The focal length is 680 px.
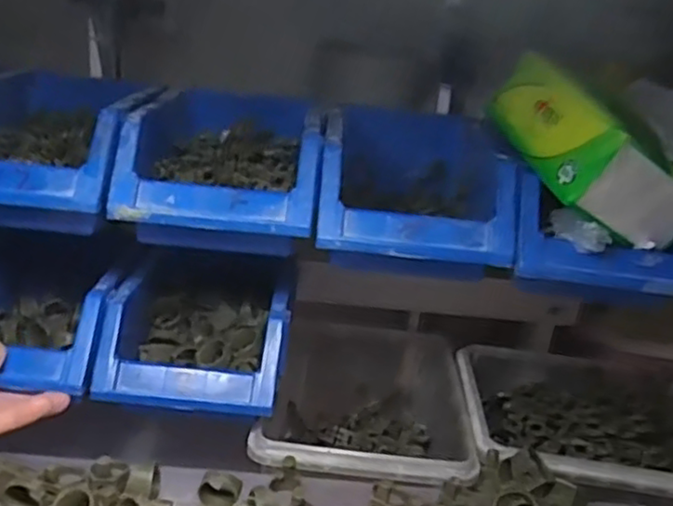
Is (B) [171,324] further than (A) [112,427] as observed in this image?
No

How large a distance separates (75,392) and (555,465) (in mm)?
333

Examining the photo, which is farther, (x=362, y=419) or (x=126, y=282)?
(x=362, y=419)

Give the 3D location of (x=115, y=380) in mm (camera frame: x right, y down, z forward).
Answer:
(-149, 86, 458)

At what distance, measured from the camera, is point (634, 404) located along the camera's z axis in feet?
1.778

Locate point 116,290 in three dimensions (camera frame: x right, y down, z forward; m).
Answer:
(-0.157, 0.027, 0.487)

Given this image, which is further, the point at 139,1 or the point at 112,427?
the point at 139,1

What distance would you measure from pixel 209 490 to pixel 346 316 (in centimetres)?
25.1

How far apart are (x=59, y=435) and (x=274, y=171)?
32.6 centimetres

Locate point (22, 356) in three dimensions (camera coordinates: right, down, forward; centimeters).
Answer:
(-21.0, 6.9, 45.4)

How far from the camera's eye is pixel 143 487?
404mm

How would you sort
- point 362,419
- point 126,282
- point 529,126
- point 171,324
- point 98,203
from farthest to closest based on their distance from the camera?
1. point 362,419
2. point 171,324
3. point 126,282
4. point 529,126
5. point 98,203

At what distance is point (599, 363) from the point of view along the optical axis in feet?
2.004

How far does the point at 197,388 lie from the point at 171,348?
68 mm

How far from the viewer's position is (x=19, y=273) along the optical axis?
63.1 cm

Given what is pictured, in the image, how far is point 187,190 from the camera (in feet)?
1.370

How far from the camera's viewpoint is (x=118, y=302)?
0.476 metres

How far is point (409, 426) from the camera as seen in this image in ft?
1.971

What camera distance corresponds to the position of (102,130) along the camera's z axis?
41.7cm

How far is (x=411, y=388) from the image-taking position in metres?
0.643

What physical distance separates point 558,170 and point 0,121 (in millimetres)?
391

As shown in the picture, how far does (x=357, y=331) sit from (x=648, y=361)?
10.30 inches

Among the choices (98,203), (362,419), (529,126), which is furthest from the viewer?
(362,419)
